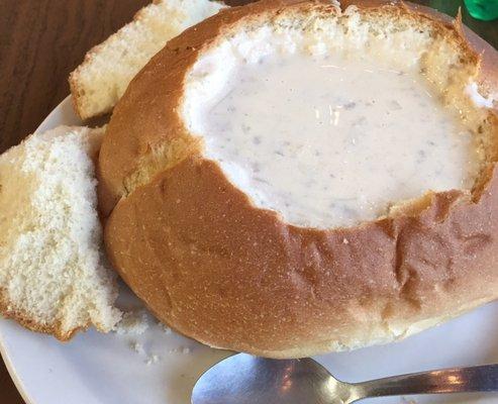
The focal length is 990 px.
How far is the white bread crumb @ column 133, row 322 located from the spot at pixel column 387, row 209? Answer: 0.095 m
How far into the scene is the white bread crumb @ column 133, row 322, counting from the camera? Answer: 0.336 m
The spot at pixel column 387, row 209 — depth? Answer: 0.308 m
Would the spot at pixel column 469, row 185 be more than 0.2 m from the camera in this shot? Write 1 for yes and 0 for no. Answer: 1
Estimate the distance between the camera and the spot at pixel column 258, row 282. Answer: 0.301 m
Would you say the spot at pixel column 212, row 265 lies more than 0.1 m from where the camera is? Write 1 for yes and 0 for no. Answer: 1
Based on this photo, what's the distance between the spot at pixel column 212, row 265 and the spot at pixel column 469, row 185? Answer: 0.085 m
